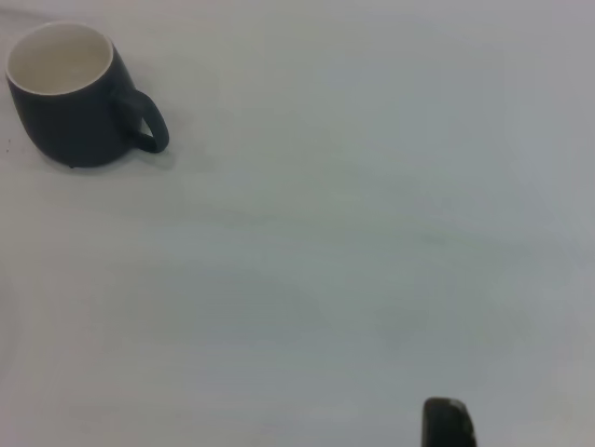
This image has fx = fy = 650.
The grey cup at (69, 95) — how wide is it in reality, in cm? 9.5
